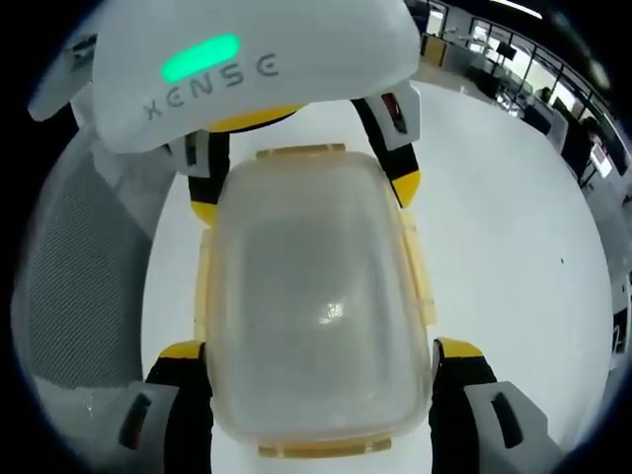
The distance from the camera to point (261, 183) is 11.7 cm.
The offset in depth of point (422, 155) relative to point (176, 327) is 8.4 cm.
Depth comparison of point (277, 197) and point (437, 273): the farther is point (437, 273).
Point (292, 139) lies at roughly 25.1 cm from the camera.
